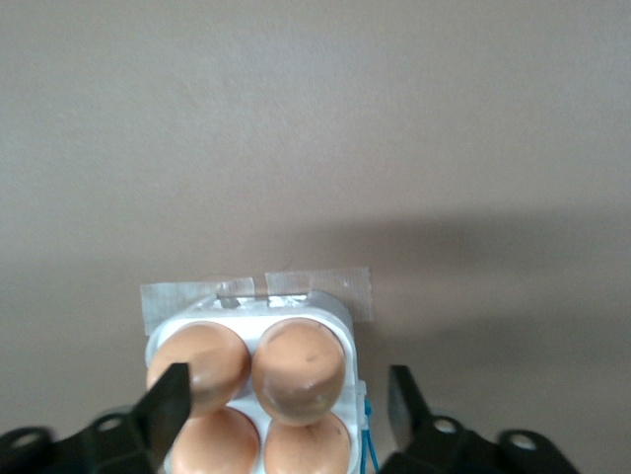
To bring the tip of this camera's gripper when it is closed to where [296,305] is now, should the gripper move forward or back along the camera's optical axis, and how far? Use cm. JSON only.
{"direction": "forward", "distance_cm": 2.5}

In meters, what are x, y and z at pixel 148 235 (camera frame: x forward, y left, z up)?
(0.214, 0.095, 0.002)

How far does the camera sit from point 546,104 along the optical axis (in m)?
0.183

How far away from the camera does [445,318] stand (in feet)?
0.671

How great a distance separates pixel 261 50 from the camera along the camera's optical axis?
192mm

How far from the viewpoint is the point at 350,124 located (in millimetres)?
194

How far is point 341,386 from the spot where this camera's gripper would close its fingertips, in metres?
0.022

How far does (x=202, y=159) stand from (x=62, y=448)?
0.141 m

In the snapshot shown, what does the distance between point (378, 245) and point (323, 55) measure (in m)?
0.100

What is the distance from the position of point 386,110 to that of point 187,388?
0.155 m

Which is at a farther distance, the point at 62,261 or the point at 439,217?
the point at 62,261

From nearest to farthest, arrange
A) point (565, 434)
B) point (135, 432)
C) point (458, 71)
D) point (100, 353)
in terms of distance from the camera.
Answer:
point (135, 432) < point (458, 71) < point (565, 434) < point (100, 353)

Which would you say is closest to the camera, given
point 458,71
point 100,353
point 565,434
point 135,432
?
point 135,432

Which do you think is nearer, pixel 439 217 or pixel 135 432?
pixel 135 432

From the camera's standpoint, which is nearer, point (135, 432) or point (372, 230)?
point (135, 432)

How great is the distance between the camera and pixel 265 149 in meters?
0.200

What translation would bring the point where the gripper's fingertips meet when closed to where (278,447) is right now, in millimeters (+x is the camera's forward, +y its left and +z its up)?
(2, 6, -32)

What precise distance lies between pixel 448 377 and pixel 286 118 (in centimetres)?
16.5

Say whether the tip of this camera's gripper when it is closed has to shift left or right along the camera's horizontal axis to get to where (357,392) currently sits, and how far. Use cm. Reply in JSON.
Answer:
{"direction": "right", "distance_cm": 3.0}

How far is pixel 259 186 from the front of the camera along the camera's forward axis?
0.203 m

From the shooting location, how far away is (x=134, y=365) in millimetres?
228

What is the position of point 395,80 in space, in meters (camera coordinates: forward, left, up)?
(0.188, -0.039, 0.078)

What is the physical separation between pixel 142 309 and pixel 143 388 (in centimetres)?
5.0

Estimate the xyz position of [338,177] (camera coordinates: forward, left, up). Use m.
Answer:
(0.198, -0.011, 0.032)

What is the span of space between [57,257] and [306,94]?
0.561ft

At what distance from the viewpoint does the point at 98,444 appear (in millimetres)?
101

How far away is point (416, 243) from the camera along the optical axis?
200 mm
